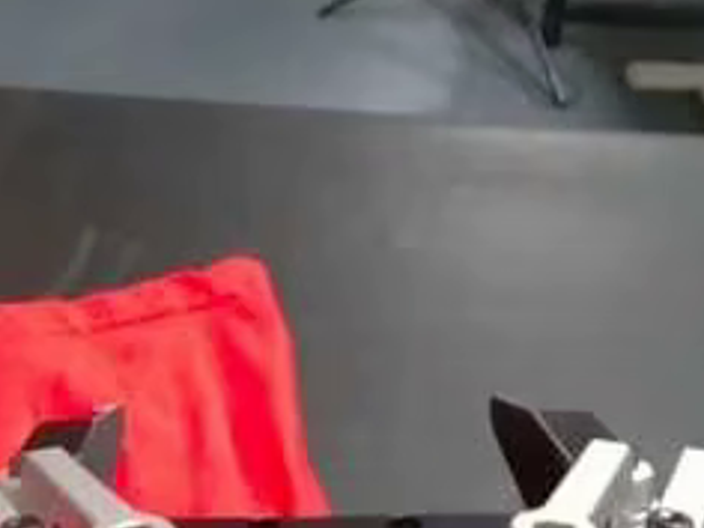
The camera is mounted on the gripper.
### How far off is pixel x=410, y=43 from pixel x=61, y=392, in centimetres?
194 cm

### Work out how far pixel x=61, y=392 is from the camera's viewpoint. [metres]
0.27 m

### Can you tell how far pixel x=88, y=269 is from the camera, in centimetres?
31 cm

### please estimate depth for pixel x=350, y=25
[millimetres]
2192 mm

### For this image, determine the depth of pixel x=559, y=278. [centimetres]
32 cm

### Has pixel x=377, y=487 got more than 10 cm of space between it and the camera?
Yes

